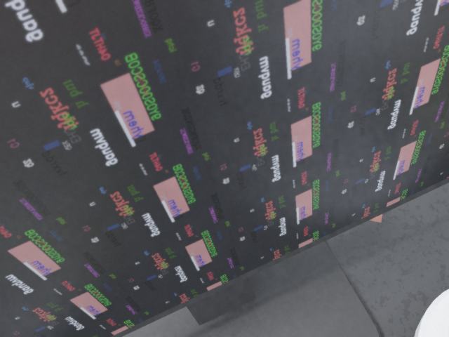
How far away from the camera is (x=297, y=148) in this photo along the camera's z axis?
0.28 metres

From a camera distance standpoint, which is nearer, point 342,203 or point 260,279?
point 342,203

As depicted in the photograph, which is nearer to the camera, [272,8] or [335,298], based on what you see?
[272,8]

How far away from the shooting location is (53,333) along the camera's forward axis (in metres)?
0.33

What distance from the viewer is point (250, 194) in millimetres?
295

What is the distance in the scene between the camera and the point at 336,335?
0.44m

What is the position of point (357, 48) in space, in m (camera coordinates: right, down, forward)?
(0.059, -0.053, 0.232)

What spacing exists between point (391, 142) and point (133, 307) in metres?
0.20

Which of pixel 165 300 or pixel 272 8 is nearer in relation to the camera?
pixel 272 8

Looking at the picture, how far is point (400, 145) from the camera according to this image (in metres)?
0.32

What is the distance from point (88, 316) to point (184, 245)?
0.08 m

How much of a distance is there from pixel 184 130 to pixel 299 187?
109mm

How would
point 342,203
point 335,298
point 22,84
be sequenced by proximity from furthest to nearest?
1. point 335,298
2. point 342,203
3. point 22,84

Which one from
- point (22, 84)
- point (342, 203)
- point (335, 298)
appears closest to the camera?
point (22, 84)

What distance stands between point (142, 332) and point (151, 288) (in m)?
0.15

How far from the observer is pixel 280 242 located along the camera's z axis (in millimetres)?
364

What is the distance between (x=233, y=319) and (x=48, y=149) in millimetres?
302

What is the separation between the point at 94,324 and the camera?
0.34 metres

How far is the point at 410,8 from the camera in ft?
0.74

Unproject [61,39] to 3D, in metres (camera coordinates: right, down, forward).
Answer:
(-0.052, -0.041, 0.167)

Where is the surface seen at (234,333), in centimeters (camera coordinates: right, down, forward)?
(0.9, 14.3, 45.2)

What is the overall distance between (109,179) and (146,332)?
0.891ft

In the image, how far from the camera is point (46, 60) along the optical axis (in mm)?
171
